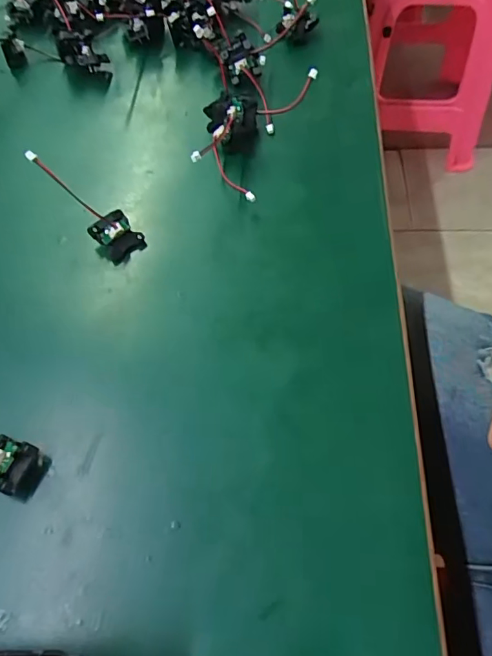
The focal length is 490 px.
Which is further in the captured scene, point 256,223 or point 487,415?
point 487,415

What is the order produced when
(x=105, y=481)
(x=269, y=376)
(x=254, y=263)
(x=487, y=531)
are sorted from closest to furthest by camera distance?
(x=105, y=481)
(x=269, y=376)
(x=254, y=263)
(x=487, y=531)

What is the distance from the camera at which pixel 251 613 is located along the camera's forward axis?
0.18 m

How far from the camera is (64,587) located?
183 millimetres

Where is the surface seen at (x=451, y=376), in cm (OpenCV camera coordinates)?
(13.9, 3.3, 33.0)

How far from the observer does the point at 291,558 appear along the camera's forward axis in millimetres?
188

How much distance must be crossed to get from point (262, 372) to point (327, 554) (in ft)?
0.27

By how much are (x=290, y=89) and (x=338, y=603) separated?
0.30m

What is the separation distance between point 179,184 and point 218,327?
10.0 centimetres

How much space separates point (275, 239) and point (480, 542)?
222 millimetres

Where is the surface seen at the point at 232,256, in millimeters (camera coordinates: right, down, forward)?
(-7, -39, 263)

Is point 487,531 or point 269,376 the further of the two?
point 487,531

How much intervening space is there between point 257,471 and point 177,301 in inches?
3.74

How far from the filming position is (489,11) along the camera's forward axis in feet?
3.28

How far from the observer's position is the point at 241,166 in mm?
297

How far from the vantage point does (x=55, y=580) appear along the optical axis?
7.26 inches

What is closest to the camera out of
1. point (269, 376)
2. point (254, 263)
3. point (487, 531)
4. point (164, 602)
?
point (164, 602)

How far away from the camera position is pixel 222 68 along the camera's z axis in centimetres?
32.8

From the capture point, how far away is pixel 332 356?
23.0cm

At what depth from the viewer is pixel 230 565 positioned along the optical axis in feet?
0.61

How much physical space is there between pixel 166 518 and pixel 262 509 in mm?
39

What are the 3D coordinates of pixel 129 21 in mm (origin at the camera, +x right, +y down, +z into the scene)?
(-84, -220, 349)

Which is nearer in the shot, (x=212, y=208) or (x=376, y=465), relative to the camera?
(x=376, y=465)
